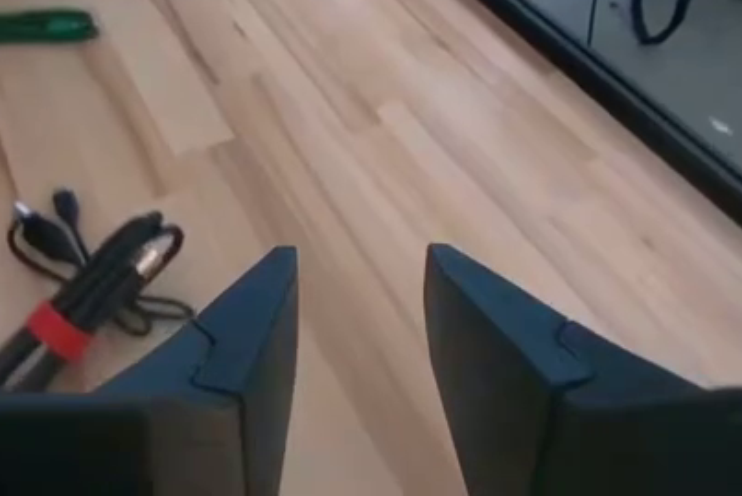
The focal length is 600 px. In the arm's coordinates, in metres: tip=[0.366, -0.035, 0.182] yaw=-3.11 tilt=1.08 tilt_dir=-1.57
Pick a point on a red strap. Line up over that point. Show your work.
Red strap: at (54, 330)
Spot straight below the gripper: below the picture
Gap right in the picture ~ -0.116 m
Gap up in the picture ~ 0.061 m
Picture right, in the arm's axes = (cos(yaw), sin(yaw)) = (cos(-3.11), sin(-3.11)) = (-1.000, -0.032)
Picture up, in the arm's axes = (-sin(yaw), cos(yaw)) = (0.032, -1.000)
Move = gap right * picture right + gap up * picture up = -0.116 * (-1.000, -0.032) + 0.061 * (0.032, -1.000) = (0.118, -0.057) m
Goal = tip + move = (0.366, -0.035) + (0.118, -0.057) = (0.484, -0.092) m
Length of the move = sqrt(0.118**2 + (-0.057)**2) = 0.131 m
Lined up before the move (within 0.02 m)? 0.131 >= 0.02, so no
